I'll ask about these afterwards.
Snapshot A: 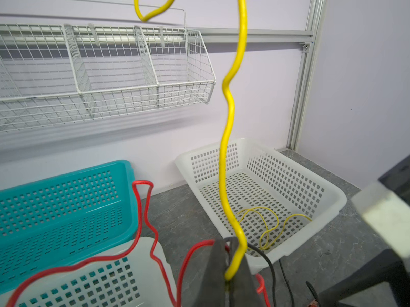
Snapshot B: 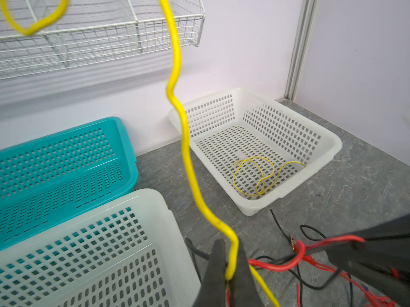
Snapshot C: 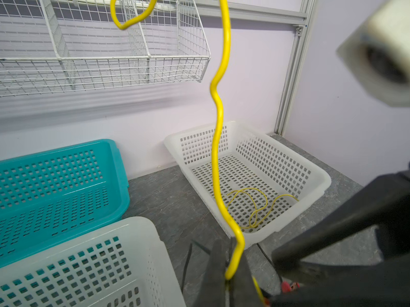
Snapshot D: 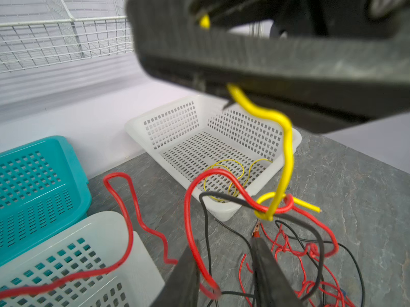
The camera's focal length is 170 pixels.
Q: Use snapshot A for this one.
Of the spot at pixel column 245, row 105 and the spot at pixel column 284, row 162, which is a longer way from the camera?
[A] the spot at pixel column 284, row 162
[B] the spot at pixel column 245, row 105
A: [B]
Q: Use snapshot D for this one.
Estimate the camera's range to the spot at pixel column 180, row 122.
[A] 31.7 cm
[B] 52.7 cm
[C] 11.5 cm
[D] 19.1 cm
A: [B]
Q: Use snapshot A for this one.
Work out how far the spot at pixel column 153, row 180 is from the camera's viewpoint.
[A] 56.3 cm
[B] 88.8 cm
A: [A]
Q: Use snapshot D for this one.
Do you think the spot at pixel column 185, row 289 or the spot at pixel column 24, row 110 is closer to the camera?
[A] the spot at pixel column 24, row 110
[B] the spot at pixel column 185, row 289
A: [B]
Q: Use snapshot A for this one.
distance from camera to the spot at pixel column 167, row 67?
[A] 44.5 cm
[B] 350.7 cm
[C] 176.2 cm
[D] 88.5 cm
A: [A]
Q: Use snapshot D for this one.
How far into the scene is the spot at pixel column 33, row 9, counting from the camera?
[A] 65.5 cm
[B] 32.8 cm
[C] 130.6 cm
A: [B]
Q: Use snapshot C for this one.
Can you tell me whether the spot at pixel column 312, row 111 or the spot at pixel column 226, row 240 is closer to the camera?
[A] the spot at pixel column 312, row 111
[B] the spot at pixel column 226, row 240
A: [B]
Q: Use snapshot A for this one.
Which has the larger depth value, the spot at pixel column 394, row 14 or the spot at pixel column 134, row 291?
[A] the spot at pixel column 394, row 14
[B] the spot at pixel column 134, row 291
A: [A]
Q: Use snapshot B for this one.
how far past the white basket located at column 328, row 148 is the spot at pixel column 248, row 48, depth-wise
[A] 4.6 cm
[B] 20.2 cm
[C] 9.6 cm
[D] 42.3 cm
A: [B]
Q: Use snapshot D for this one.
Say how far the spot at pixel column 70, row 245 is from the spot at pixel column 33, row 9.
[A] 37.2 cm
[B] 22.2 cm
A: [A]
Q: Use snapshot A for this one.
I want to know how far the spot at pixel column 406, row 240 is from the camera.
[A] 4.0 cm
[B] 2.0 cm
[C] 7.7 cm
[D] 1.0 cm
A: [C]
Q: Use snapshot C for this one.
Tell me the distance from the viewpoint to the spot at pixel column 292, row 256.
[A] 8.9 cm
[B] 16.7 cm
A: [A]
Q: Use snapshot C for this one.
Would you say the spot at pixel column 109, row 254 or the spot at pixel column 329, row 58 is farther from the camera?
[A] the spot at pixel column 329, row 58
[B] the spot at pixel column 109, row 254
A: [A]
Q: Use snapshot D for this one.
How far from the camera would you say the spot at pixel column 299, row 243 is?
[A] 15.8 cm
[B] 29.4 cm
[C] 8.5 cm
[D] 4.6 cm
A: [B]
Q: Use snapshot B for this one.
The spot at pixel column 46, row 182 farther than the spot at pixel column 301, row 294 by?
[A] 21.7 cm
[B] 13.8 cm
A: [A]
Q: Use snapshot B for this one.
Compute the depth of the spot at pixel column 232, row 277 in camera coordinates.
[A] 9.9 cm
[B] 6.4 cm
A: [B]
